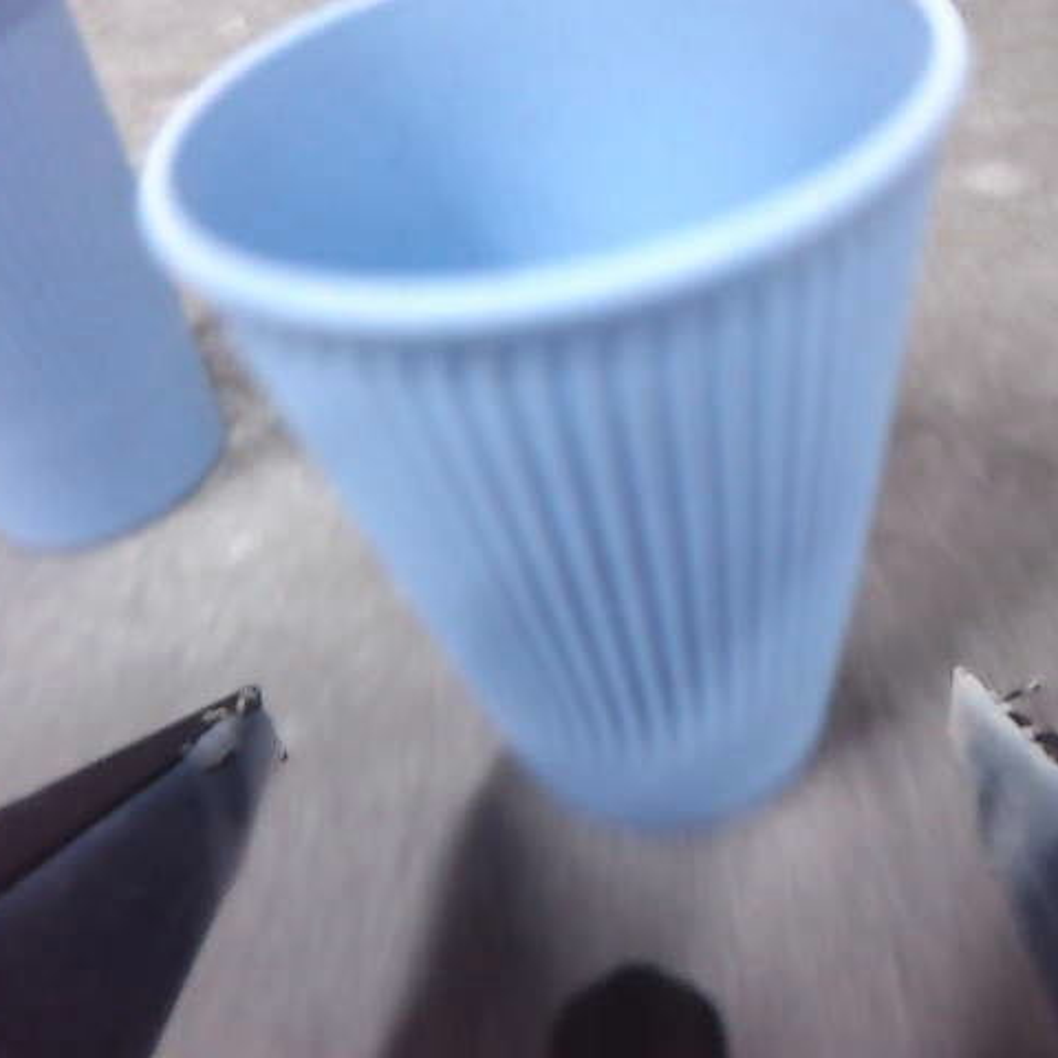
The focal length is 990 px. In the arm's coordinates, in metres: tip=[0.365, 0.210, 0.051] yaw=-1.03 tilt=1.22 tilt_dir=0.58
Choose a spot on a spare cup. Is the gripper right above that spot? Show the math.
Spare cup: at (34, 289)
Going straight down, the gripper lands at: (622, 717)
Error right in the picture ≈ -0.103 m
Error up in the picture ≈ 0.081 m
Picture right, in the arm's axes = (cos(yaw), sin(yaw)) = (cos(-1.03), sin(-1.03)) = (0.515, -0.857)
Picture up, in the arm's axes = (-sin(yaw), cos(yaw)) = (0.857, 0.515)
Move = error right × picture right + error up × picture up = -0.103 × (0.515, -0.857) + 0.081 × (0.857, 0.515) = (0.016, 0.130) m
Goal = tip + move = (0.365, 0.210) + (0.016, 0.130) = (0.381, 0.340) m
Length of the move = √(0.016² + 0.130²) = 0.131 m
Lined up (within 0.02 m)? 0.131 ≥ 0.02, so no
